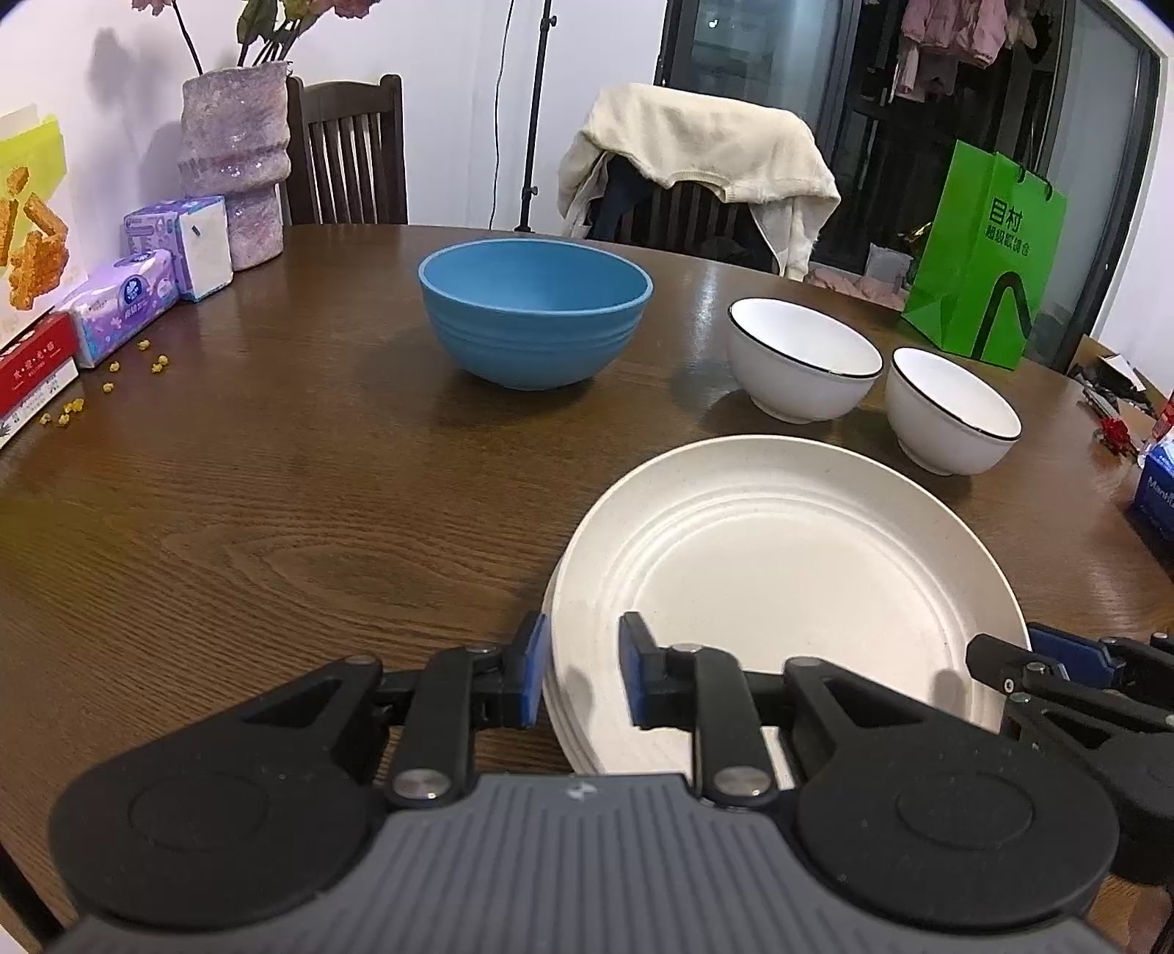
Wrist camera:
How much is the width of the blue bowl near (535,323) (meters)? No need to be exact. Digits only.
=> 0.13
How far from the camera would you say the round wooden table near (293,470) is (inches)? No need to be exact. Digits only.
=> 11
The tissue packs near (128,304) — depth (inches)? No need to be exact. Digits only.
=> 14
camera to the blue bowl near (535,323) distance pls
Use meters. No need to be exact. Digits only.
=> 0.28
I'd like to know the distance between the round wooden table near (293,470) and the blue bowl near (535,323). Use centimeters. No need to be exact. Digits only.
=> 15
